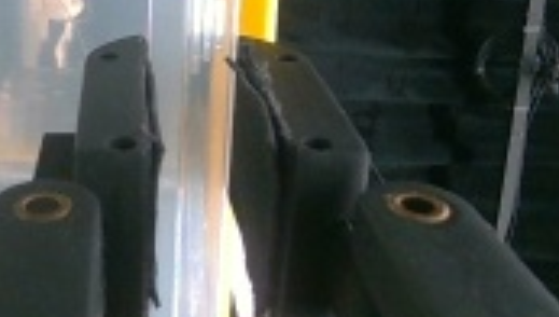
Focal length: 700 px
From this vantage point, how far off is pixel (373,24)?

about 6.8 ft

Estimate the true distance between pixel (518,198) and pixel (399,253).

about 7.7 ft

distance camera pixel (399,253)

about 0.2 ft

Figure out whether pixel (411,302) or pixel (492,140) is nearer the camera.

pixel (411,302)

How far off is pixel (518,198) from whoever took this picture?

about 7.6 ft

